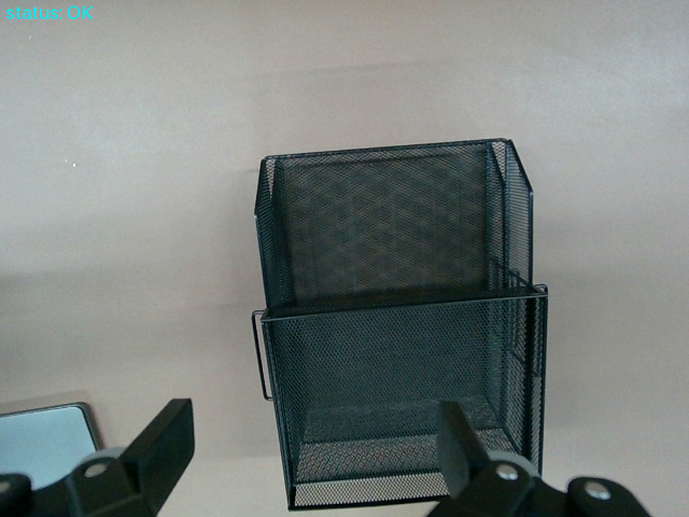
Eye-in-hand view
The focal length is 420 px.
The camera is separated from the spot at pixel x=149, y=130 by 464 mm.
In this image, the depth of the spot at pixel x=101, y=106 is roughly 457 mm.
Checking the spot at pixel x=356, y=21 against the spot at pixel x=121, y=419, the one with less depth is the spot at pixel x=356, y=21.
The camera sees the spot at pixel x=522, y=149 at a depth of 473 mm.
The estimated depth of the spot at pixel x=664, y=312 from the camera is 519 mm.
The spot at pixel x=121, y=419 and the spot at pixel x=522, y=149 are 605 mm apart.
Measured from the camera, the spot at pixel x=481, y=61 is 452 mm away.
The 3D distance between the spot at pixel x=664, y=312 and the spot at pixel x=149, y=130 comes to 659 mm.
